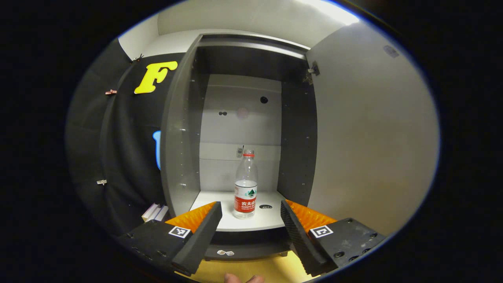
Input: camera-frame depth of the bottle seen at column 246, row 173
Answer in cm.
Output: 31 cm.
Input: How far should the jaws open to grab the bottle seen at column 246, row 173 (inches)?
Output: It's about 2 in across.
